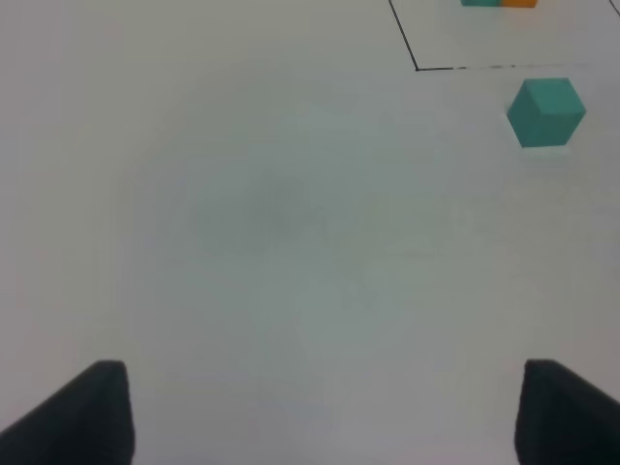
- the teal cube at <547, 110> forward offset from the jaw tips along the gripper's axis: 0.37 m
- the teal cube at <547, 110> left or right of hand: right
